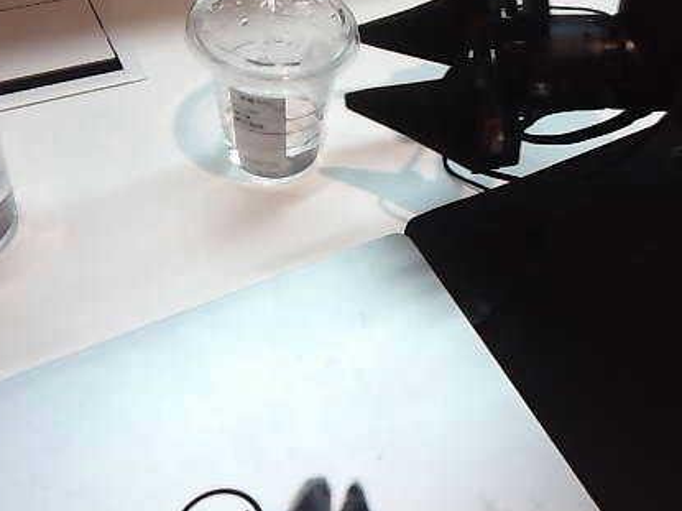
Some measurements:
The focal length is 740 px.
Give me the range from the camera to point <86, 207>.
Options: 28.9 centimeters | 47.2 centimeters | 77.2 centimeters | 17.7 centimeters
47.2 centimeters
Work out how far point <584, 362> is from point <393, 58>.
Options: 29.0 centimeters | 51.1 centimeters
29.0 centimeters
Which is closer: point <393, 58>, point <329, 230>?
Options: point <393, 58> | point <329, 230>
point <329, 230>
